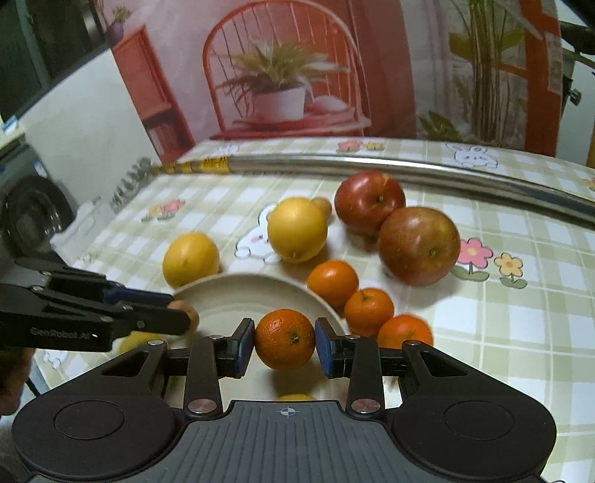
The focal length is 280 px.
(1) Can you tell whether the lemon seen at x=296, y=229 is broader than 3 in?
Solution: No
(2) Estimate the distance from the camera to the small orange fruit seen at x=283, y=337. (in inches) Roughly is fine. Digits only.
Solution: 5
(3) which is nearer, the red apple seen at x=366, y=197 or the brownish apple seen at x=418, y=239
Solution: brownish apple
